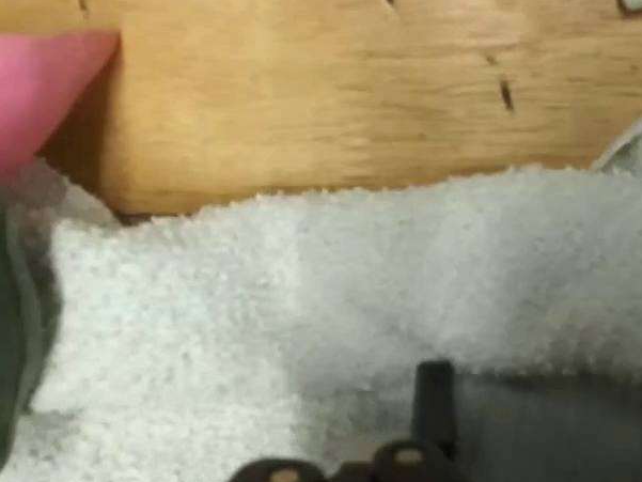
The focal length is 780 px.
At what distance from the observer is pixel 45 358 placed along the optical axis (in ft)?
0.511

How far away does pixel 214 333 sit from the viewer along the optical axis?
153 millimetres

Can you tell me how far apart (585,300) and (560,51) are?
2.14 inches

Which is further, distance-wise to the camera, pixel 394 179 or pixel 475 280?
pixel 394 179

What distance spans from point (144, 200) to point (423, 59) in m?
0.071

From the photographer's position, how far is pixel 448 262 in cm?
14.2

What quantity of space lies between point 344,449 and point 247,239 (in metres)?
0.046

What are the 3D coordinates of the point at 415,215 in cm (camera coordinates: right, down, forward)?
(1.8, -0.5, 14.8)

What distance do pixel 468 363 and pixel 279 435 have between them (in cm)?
4.3

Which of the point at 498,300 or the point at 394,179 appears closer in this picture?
the point at 498,300

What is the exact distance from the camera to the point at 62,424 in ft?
0.589

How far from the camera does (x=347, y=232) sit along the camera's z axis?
15.0 centimetres

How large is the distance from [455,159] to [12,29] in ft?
0.330

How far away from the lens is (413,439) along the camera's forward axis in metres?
0.127

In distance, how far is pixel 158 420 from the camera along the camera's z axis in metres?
0.170

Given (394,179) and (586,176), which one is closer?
(586,176)

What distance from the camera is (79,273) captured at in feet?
0.502

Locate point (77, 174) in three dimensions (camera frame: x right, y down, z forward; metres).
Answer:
(-0.054, -0.015, 0.190)

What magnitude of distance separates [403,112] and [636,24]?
5.0cm

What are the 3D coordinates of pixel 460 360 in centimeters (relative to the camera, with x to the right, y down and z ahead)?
(2.6, 2.3, 14.4)

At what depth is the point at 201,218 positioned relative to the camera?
161 mm
